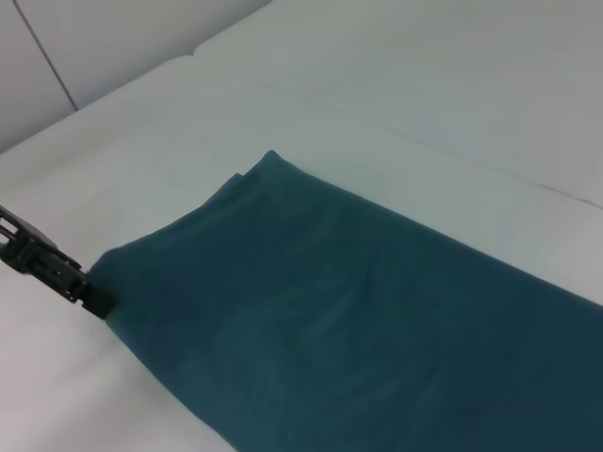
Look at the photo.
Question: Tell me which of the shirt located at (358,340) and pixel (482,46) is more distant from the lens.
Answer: pixel (482,46)

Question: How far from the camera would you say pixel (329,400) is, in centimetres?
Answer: about 34.1 cm

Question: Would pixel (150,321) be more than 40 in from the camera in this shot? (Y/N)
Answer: N

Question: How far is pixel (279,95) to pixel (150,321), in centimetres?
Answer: about 32.5 cm

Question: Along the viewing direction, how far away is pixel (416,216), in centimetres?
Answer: about 44.0 cm

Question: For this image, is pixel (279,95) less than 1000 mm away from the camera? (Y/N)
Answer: Y

